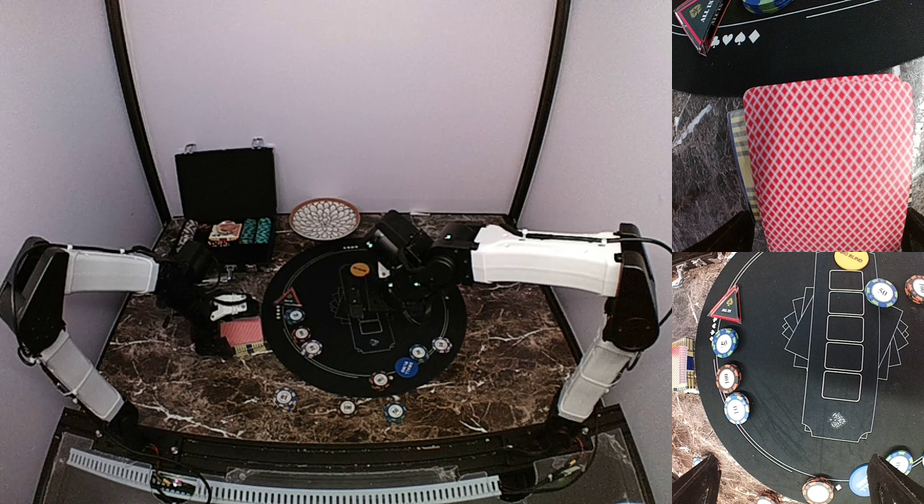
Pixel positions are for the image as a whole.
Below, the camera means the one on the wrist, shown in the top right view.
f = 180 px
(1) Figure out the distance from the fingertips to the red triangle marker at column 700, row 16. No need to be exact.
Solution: approx. 7 in
